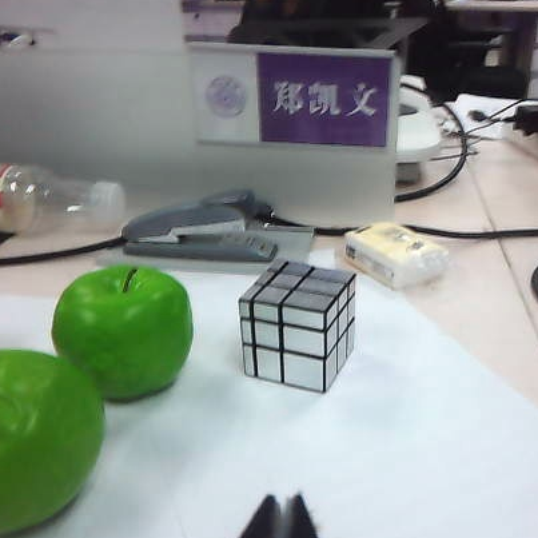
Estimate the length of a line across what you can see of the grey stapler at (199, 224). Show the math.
True size: about 4.9 cm
Opposite edges: (199, 202), (199, 258)
Size in the image = 258 - 202 = 56 px
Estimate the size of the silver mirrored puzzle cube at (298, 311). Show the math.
True size: about 7.8 cm
Opposite edges: (285, 383), (307, 264)
Size in the image = sqrt((307 - 285)^2 + (383 - 264)^2) = 121 px
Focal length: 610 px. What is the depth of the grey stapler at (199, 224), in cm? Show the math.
Depth = focal length * true size / size in the image = 610 * 4.9 / 56 = 53.4 cm
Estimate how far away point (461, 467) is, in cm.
31.9
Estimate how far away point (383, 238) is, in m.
0.52
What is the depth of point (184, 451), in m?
0.33
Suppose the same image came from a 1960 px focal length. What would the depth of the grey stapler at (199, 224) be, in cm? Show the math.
Depth = focal length * true size / size in the image = 1960 * 4.9 / 56 = 171.5 cm
